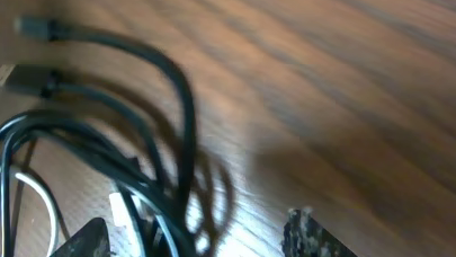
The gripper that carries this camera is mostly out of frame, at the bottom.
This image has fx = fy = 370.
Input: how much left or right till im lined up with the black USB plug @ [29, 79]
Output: Left by 0.081 metres
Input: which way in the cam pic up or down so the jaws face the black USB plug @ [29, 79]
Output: Up
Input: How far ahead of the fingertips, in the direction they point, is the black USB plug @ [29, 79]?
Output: 0.104 metres
